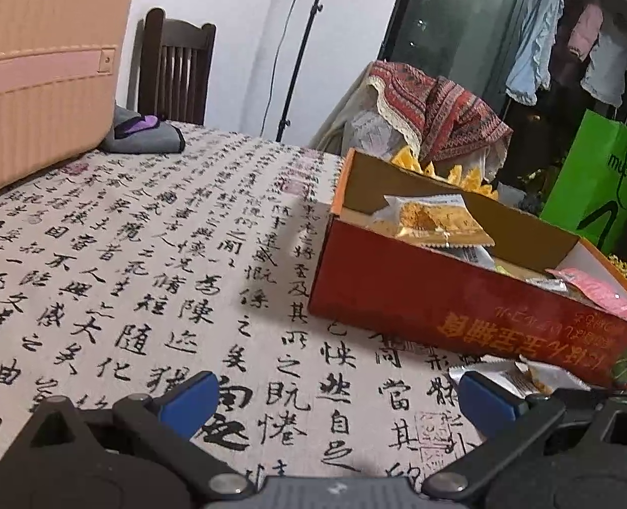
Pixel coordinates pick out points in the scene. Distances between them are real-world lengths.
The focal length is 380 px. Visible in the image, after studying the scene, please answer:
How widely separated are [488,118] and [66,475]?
1345 mm

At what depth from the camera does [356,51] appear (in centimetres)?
165.0

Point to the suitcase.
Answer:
(15, 57)

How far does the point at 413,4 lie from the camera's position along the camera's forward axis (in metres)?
1.614

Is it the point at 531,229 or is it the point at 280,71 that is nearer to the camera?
the point at 531,229

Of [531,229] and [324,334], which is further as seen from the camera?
[531,229]

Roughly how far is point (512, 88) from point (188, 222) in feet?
8.573

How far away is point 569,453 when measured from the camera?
55mm

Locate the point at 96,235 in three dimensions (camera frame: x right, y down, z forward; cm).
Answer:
(-17.4, -1.8, 26.6)

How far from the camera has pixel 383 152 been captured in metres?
1.091

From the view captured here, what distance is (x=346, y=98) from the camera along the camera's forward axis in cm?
121.7

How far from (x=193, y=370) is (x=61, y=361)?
0.241 ft

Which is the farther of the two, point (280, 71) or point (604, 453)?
point (280, 71)

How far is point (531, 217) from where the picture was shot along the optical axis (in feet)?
1.335

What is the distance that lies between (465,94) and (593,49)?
2.167 meters

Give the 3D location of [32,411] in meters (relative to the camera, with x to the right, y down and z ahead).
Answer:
(-0.132, 0.068, 0.127)

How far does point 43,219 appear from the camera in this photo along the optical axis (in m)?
0.263

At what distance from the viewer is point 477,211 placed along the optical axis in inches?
16.41
